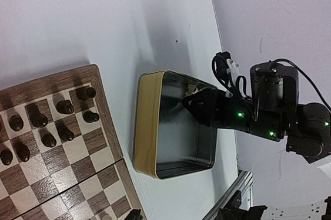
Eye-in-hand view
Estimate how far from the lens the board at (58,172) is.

0.214 metres

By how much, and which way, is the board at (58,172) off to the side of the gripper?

left 0.155 metres

